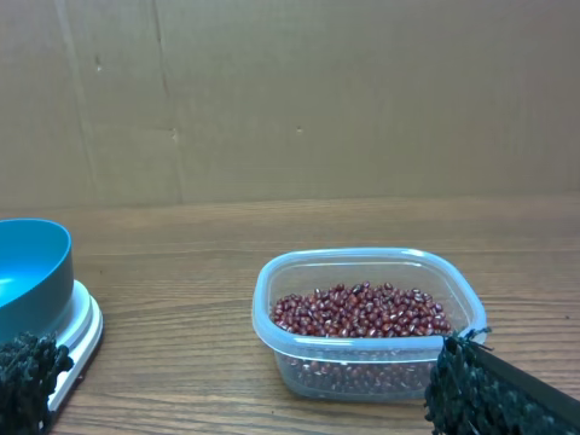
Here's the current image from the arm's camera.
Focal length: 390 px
Input: For someone standing in front of the camera and facing it, is the white scale at x=79, y=336 to their left or right?
Output: right
Input: For someone facing the lens head-on, which arm, right or left, could reach the white scale at x=79, y=336 without crossing their body?
Output: right
